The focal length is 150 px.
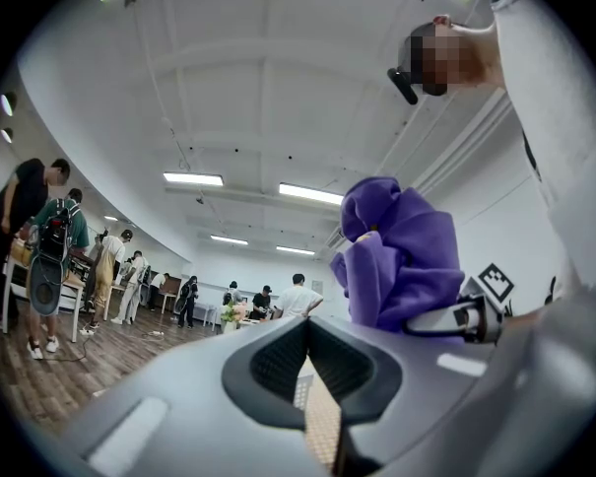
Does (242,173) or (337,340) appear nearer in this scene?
(337,340)

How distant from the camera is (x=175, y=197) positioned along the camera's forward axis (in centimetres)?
349.7

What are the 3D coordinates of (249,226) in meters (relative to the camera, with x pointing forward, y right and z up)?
(4.568, -1.522, 0.392)

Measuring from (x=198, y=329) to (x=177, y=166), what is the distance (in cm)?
416.7

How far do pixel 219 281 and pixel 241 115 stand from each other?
479.4 centimetres

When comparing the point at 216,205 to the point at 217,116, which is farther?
the point at 216,205

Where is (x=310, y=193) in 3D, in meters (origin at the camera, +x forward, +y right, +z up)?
(2.194, 0.192, 0.681)

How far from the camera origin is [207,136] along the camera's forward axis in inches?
84.56

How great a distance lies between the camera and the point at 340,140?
7.050 feet

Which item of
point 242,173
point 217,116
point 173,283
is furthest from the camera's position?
point 173,283

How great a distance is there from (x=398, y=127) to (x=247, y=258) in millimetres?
5423

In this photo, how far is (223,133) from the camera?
2130 mm

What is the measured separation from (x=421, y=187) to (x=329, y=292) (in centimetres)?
441.0

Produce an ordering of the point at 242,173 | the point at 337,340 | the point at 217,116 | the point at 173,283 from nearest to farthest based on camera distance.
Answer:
1. the point at 337,340
2. the point at 217,116
3. the point at 242,173
4. the point at 173,283

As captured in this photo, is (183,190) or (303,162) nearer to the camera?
(303,162)

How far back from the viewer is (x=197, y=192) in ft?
10.58

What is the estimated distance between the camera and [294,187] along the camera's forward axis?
2130 millimetres

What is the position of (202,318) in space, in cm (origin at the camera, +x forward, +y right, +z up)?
(409.4, -318.6, -265.0)

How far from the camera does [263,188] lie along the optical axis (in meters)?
3.27

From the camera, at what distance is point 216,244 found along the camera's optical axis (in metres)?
5.19

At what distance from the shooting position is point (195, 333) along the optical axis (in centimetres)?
289.4

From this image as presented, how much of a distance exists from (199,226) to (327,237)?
4243 mm

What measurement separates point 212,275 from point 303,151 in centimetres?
481.1
